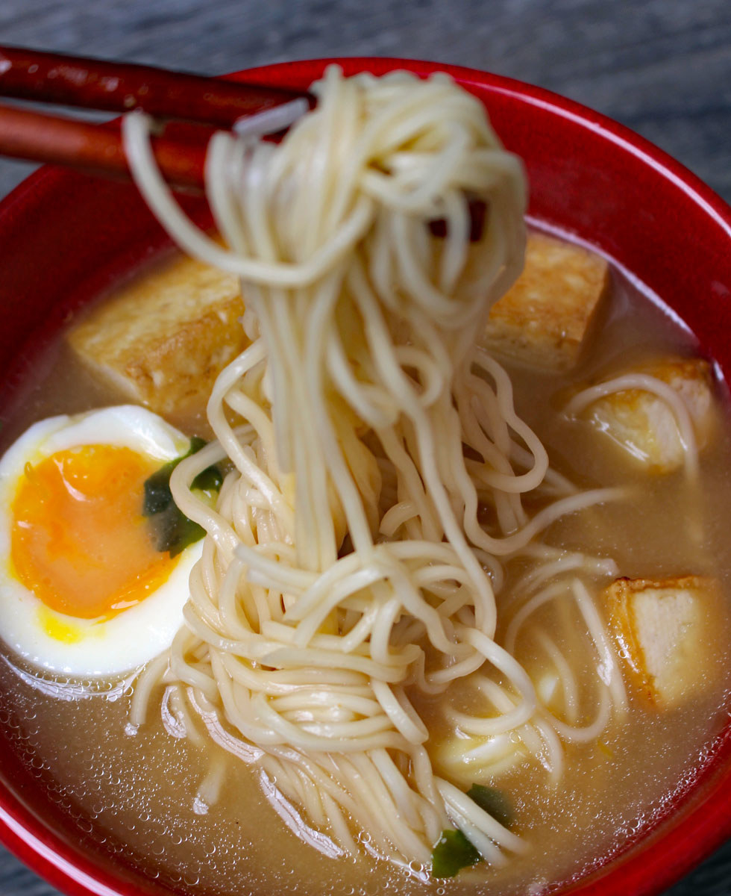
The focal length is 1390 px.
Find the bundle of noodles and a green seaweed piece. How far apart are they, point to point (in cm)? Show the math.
Bundle of noodles: at (361, 456), depth ≈ 24.8 cm
Green seaweed piece: at (167, 508), depth ≈ 28.5 cm
Gap across the image ≈ 4.1 cm
Depth gap = 28.5 - 24.8 = 3.7 cm
Straight-line distance = sqrt(gap across the image^2 + depth gap^2) = sqrt(4.1^2 + 3.7^2) = 5.5 cm
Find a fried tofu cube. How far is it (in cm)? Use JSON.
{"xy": [165, 336], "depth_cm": 30.4}
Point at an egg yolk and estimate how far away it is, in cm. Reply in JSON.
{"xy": [86, 532], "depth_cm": 28.6}
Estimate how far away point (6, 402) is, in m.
0.310
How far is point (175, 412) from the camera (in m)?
0.305
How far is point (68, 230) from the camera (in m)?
0.311
